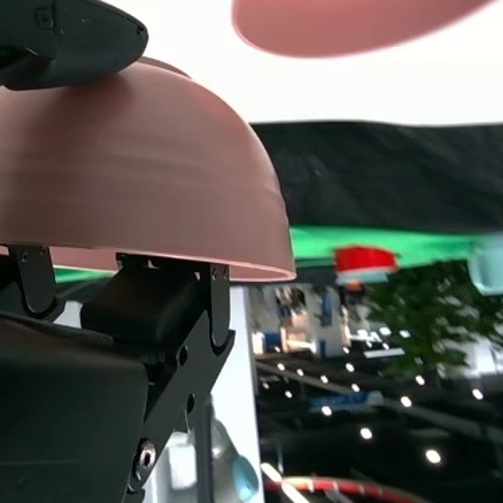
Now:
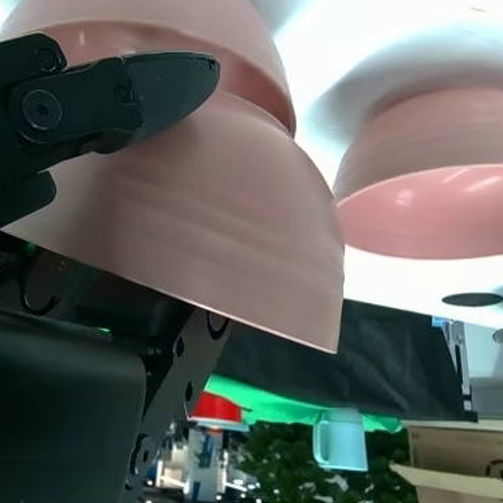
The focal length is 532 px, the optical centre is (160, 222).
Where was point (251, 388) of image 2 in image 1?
[402, 233]
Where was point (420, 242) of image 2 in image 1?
out of view
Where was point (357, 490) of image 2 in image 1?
[490, 316]
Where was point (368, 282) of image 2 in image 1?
out of view
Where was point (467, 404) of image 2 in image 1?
out of view
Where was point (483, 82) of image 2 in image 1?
out of view
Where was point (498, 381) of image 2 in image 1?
out of view
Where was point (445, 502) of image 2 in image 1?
out of view
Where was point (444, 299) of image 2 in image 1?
out of view
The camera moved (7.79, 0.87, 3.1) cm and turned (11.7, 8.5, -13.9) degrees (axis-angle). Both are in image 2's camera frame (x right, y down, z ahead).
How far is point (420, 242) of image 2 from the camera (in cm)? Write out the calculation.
Same point in image 1: out of view, so can't triangulate
Depth by eye ≈ 29.8 cm
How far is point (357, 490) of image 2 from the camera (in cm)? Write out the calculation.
Same point in image 1: (490, 316)
Lens distortion: too large to triangulate
Depth by eye ≈ 372.7 cm
